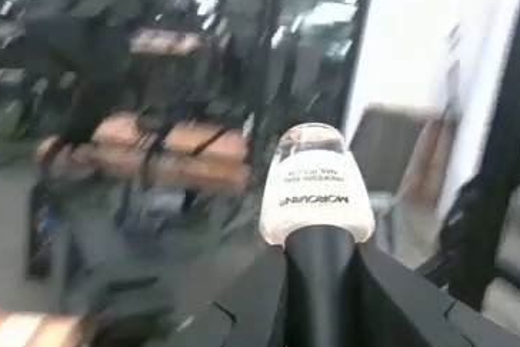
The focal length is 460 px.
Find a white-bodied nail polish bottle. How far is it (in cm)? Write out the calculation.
Pixel: (317, 194)
Opposite edges: (265, 184), (364, 182)
Size in the image = √((364 - 265)² + (184 - 182)²) = 99 px
Actual size ≈ 2.6 cm
Distance = focal length × actual size / size in the image = 460 × 2.6 / 99 = 12.1 cm
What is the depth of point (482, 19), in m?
4.427
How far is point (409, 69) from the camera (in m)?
4.554
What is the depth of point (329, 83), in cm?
452.6
